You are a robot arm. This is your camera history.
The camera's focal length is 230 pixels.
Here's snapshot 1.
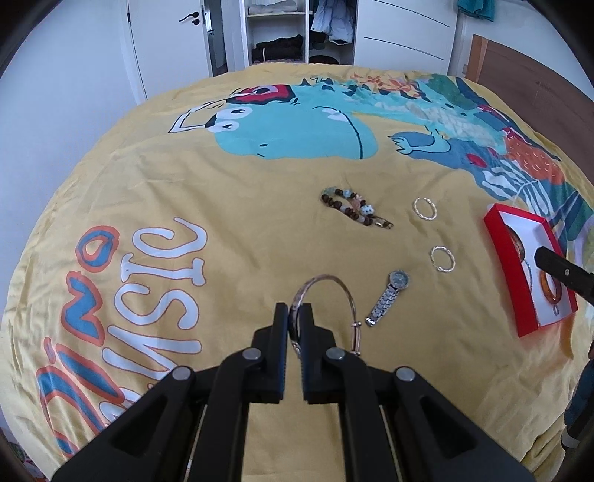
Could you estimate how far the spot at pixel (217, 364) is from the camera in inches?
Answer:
6.9
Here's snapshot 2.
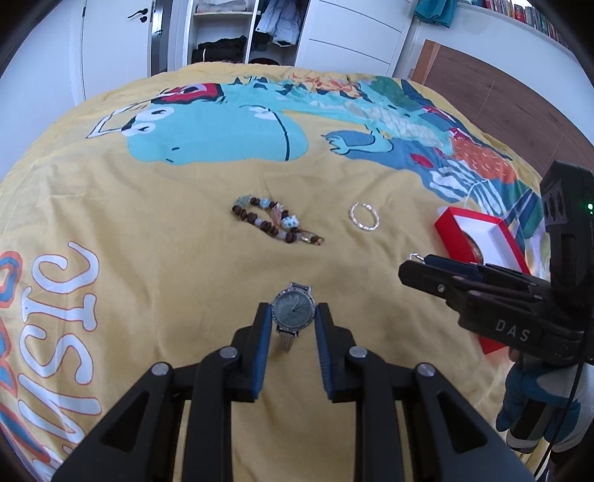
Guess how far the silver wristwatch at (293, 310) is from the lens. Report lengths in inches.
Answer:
4.5
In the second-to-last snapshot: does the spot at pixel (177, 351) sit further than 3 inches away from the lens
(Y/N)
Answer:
Y.
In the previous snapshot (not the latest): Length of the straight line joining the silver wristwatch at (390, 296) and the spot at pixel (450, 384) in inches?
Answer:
4.7
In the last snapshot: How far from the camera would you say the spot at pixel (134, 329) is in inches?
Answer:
5.5
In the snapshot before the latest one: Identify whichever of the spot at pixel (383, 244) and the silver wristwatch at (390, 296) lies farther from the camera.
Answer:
spot at pixel (383, 244)
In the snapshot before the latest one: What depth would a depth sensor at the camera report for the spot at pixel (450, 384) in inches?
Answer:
6.2
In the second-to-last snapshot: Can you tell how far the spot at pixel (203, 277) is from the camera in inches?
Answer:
8.9
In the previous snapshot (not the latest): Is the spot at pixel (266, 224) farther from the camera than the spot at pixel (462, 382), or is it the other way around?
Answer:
spot at pixel (266, 224)
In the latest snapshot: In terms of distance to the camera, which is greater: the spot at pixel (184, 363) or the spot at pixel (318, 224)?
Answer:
spot at pixel (318, 224)
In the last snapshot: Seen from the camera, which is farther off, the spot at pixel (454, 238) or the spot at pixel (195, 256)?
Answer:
spot at pixel (454, 238)
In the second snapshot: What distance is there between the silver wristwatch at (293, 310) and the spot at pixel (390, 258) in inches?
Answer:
6.6
